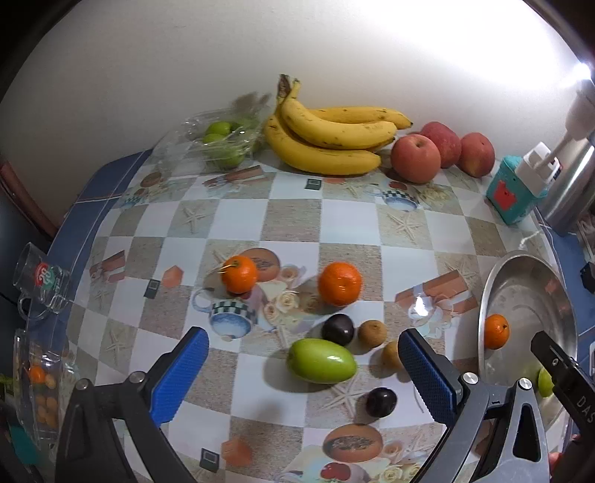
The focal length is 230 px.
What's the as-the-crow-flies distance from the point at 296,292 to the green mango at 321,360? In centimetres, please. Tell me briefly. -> Close to 7.9cm.
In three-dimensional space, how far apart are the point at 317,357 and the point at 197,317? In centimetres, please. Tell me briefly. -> Roughly 13.2cm in a straight line.
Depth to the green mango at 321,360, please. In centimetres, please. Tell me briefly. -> I'd estimate 15.9cm.
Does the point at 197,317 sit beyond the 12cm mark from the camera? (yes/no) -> Yes.
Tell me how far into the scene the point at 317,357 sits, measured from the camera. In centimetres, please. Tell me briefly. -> It's roughly 16.0cm from the lens.
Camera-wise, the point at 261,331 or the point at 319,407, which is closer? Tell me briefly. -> The point at 319,407 is closer to the camera.
